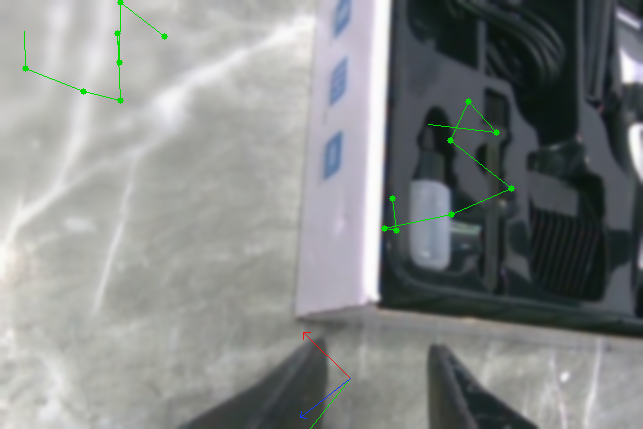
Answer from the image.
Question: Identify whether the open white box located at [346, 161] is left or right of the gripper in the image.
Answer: left

